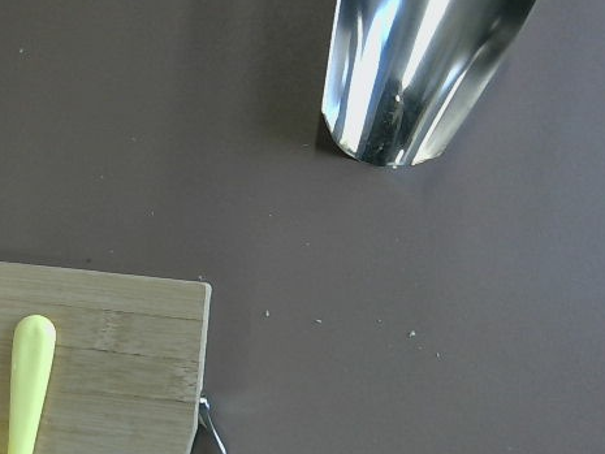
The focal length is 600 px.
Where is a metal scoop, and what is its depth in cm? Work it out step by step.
Pixel: (428, 16)
Endpoints: (331, 36), (500, 60)
Span in pixels = √((500 − 331)² + (60 − 36)²) = 171 px
True span ≈ 8.9 cm
Distance from the camera = focal length × true span / span in pixels = 600 × 8.9 / 171 = 31.2 cm
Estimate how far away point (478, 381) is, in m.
0.332
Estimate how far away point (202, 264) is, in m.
0.344
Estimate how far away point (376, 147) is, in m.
0.329
